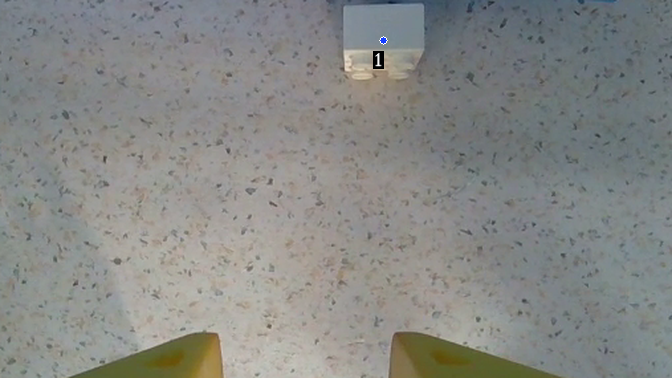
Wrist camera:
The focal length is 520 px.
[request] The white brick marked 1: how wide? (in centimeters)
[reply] Measured across, the white brick marked 1 comes to 3.1 centimetres.
